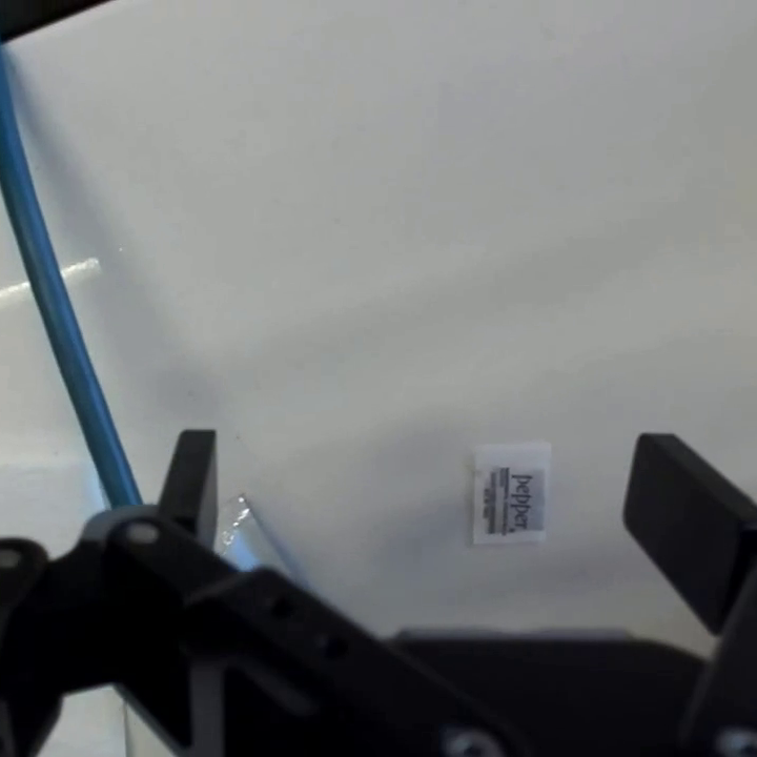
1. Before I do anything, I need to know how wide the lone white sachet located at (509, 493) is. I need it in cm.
2.6
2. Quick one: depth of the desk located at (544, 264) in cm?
23.2
